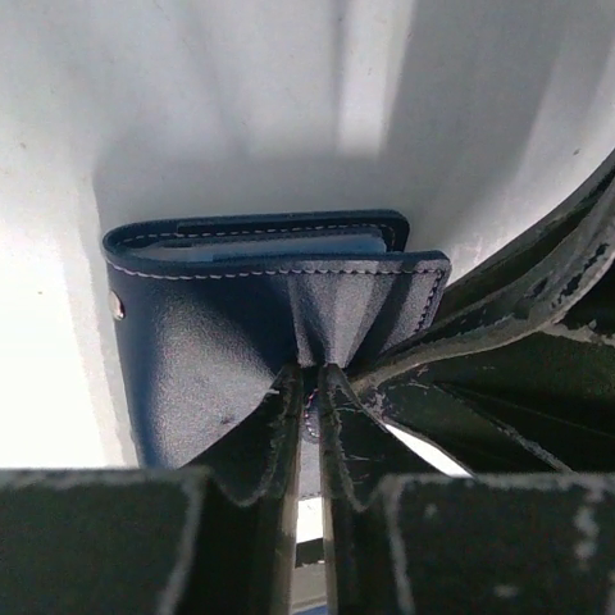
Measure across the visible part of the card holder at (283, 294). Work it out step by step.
Physical size ≈ 7.9 cm
Edge pixels: (119, 350), (438, 300)
Size in pixels = √((438 - 119)² + (350 - 300)²) = 323 px
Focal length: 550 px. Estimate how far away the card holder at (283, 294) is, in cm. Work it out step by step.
Depth = focal length · physical size / size in pixels = 550 · 7.9 / 323 = 13.5 cm
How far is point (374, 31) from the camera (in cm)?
10.9
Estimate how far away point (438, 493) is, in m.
0.03
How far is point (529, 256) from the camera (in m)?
0.12
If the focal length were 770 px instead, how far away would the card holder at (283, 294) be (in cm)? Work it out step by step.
Depth = focal length · physical size / size in pixels = 770 · 7.9 / 323 = 18.8 cm
